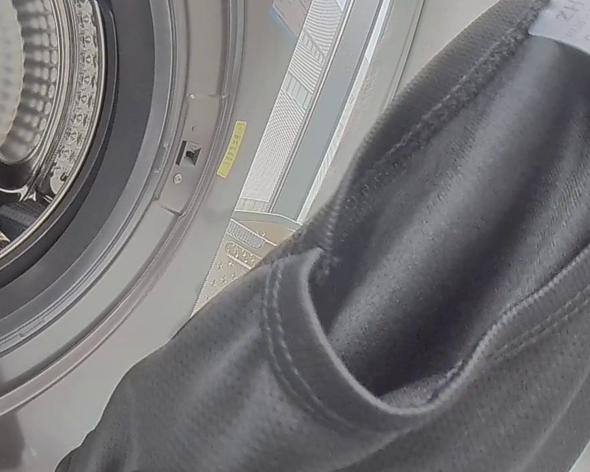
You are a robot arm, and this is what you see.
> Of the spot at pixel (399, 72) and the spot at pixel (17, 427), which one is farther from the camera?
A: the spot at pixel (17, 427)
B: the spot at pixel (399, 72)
B
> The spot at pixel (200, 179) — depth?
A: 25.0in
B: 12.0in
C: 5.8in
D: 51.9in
B
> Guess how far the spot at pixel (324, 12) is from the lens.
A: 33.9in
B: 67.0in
B
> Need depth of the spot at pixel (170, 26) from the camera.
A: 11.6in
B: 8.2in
B
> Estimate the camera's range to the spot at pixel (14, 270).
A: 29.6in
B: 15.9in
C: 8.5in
C
